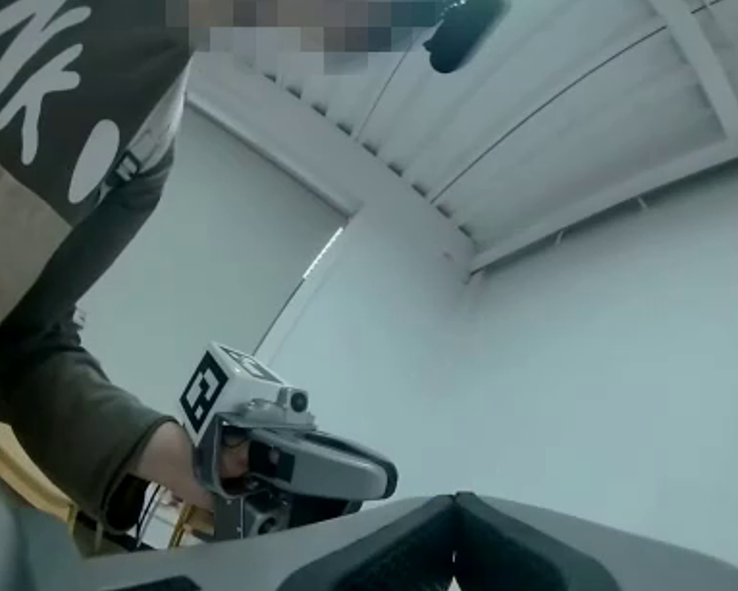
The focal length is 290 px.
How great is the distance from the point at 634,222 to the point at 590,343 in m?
0.707

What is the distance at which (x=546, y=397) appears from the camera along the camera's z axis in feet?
3.194

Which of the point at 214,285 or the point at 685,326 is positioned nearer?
the point at 685,326

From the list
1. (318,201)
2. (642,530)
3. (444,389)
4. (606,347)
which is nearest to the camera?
(642,530)

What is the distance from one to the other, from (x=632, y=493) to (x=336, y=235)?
199.9cm

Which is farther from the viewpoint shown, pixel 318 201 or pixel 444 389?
pixel 318 201

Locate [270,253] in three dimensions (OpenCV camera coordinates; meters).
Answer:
(-0.608, -0.266, 1.874)

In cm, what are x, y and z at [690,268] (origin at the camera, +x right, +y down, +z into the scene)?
(115.3, -17.1, 67.1)

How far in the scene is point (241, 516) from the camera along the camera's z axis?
6.67 inches

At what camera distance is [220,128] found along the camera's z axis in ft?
6.488

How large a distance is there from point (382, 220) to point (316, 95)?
37.22 inches

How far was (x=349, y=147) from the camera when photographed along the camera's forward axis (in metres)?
1.976

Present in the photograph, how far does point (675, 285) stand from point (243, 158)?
97.97 inches

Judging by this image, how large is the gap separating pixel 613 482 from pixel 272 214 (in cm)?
220.8

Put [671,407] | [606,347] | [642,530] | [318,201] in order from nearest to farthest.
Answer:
1. [642,530]
2. [671,407]
3. [606,347]
4. [318,201]

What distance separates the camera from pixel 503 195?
1665 mm

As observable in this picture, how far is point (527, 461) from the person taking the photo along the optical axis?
87.5 centimetres

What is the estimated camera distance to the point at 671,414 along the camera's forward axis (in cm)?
50.3

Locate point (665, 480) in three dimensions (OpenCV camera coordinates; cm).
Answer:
(78.2, 48.5, 41.3)

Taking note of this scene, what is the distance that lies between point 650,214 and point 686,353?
2.601 feet

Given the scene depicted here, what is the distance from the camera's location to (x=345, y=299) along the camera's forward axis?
67.45 inches

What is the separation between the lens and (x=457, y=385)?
5.063ft

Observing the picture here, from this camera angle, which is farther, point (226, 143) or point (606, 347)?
point (226, 143)
